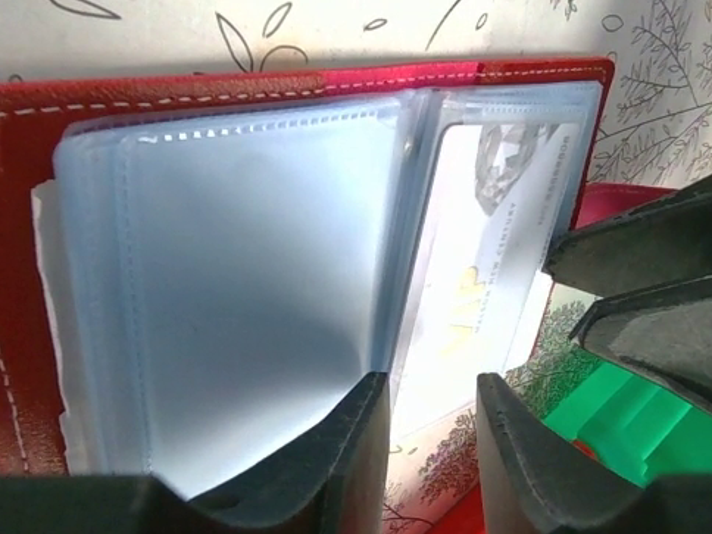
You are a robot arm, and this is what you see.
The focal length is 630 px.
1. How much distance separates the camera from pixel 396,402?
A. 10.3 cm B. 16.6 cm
B.
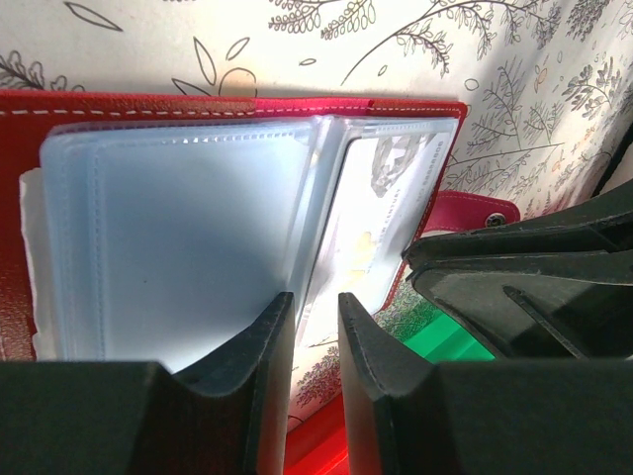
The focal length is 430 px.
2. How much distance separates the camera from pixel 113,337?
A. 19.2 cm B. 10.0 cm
B.
